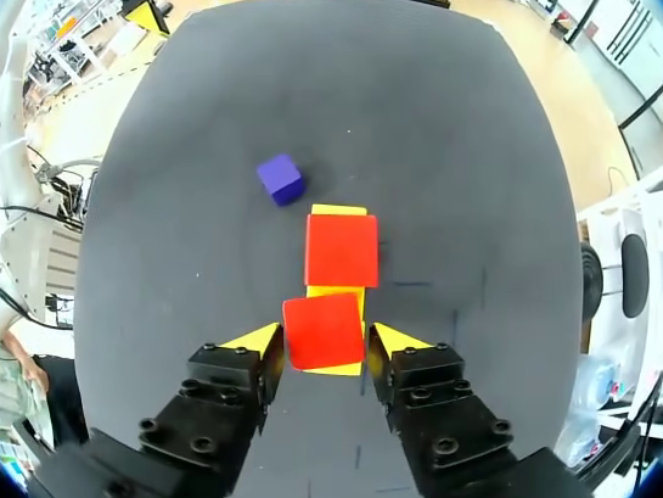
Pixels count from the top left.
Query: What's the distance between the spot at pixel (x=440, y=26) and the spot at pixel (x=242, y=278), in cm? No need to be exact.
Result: 50 cm.
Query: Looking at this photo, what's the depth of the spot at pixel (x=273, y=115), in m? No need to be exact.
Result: 0.25 m.
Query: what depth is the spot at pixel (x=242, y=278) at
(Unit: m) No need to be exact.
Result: 0.22 m.
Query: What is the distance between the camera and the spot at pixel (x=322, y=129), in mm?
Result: 248 mm.
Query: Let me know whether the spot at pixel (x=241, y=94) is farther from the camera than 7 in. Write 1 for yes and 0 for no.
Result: 1
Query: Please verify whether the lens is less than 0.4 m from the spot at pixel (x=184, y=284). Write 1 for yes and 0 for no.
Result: 1
